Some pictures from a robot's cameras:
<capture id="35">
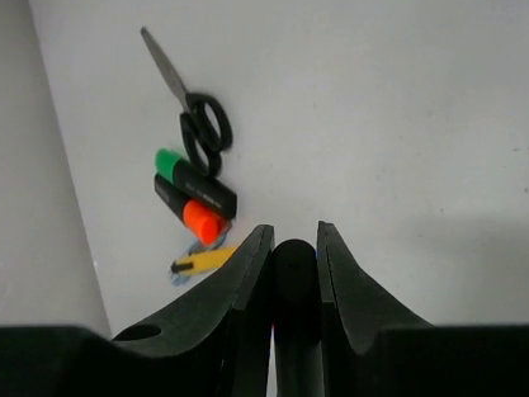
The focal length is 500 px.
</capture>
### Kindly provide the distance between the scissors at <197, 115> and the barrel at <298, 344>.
approx. 11.3 inches

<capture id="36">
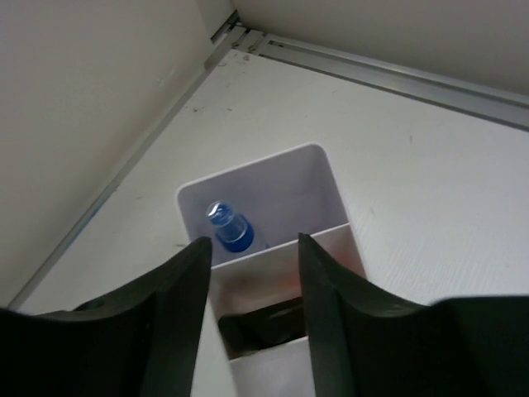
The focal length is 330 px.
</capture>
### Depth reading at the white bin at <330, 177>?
approx. 7.7 inches

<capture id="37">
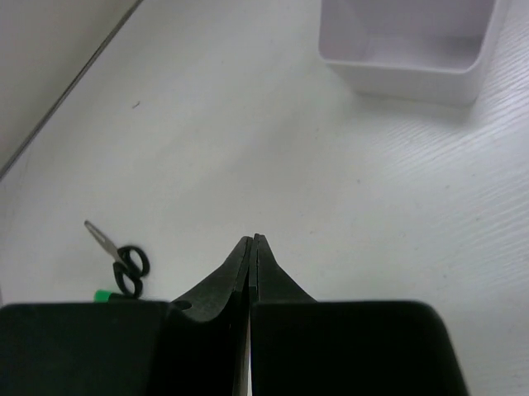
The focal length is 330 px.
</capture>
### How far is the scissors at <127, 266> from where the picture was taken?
approx. 16.2 inches

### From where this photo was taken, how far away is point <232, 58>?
approx. 13.3 inches

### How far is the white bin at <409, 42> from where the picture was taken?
approx. 9.6 inches

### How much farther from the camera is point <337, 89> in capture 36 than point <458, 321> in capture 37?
6.3 inches

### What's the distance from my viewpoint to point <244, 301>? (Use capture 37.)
approx. 3.1 inches

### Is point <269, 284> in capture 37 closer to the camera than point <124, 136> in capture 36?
yes

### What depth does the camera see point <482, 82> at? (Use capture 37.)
approx. 8.4 inches

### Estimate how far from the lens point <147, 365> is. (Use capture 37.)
approx. 1.2 inches

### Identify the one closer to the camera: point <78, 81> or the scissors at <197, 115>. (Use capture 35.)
the scissors at <197, 115>

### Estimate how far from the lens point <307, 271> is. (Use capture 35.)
approx. 5.1 inches

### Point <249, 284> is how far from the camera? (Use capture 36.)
approx. 8.4 inches

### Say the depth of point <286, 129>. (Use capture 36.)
approx. 14.7 inches

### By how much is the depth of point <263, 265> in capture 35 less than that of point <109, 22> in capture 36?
8.4 inches

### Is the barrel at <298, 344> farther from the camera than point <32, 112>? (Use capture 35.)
no

